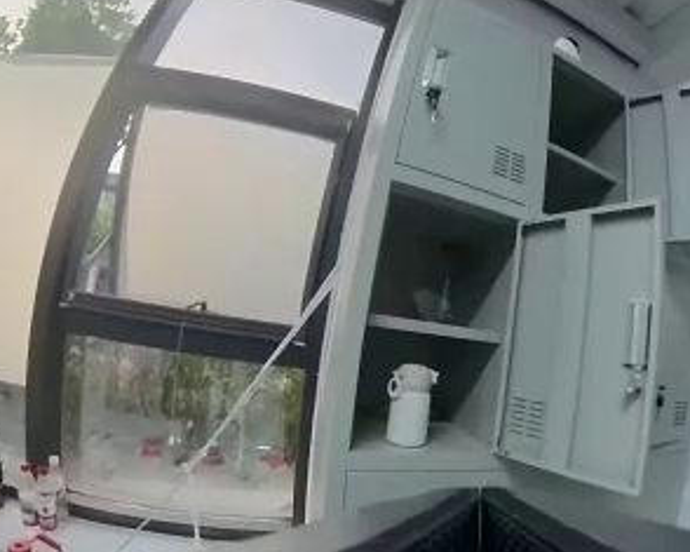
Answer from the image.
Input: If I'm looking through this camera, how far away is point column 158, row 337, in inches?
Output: about 45.3 inches
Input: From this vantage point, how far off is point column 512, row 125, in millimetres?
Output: about 609 millimetres
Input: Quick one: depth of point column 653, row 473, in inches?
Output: about 20.7 inches
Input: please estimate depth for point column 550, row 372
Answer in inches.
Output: about 18.2 inches
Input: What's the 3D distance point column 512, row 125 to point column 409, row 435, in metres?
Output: about 0.604 metres
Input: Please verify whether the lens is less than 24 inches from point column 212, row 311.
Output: no
